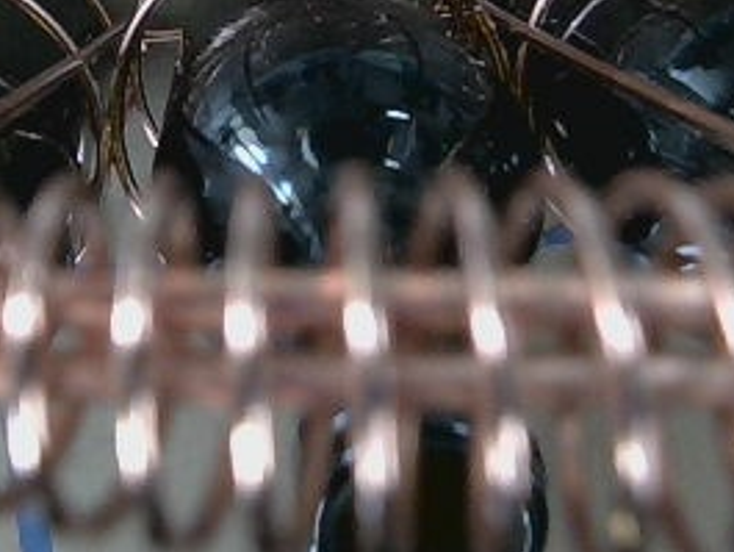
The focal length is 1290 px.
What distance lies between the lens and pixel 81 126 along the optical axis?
275mm

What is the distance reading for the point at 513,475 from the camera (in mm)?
132

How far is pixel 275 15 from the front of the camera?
237 millimetres

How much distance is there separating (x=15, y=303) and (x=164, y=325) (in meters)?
0.017

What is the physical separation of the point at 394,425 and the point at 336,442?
0.066 ft

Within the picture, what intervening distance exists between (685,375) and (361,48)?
0.363 feet

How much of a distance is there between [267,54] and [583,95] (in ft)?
0.220

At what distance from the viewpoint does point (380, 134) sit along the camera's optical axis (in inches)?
8.35

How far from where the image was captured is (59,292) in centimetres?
12.8

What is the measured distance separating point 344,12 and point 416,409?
121 mm

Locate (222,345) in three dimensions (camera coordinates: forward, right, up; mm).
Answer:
(121, -13, -6)

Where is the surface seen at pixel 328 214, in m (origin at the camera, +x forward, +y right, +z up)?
(0.209, -0.006, 0.010)

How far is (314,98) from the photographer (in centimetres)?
21.6

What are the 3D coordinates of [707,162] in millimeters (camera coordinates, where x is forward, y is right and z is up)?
(225, 58, 20)

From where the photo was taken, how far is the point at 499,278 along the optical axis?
4.98 inches

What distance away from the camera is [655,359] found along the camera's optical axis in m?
0.126

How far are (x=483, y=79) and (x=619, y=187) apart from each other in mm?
30

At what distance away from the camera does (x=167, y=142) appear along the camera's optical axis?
0.240 meters
